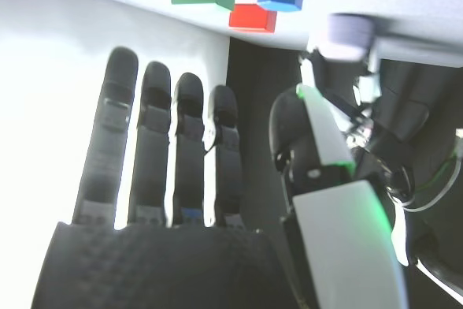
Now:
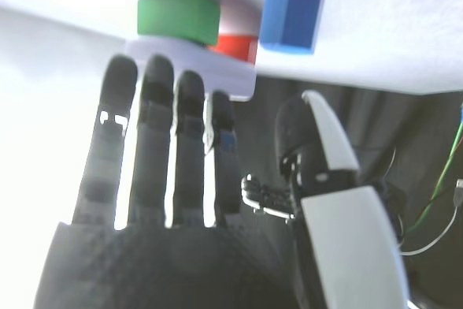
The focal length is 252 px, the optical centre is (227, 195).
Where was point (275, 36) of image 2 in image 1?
out of view
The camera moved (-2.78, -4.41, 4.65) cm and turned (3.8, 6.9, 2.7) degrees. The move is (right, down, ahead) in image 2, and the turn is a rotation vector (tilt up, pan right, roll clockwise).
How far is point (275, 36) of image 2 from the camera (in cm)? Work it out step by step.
Match in image 1: out of view, so can't triangulate
Estimated depth ≈ 14.4 cm
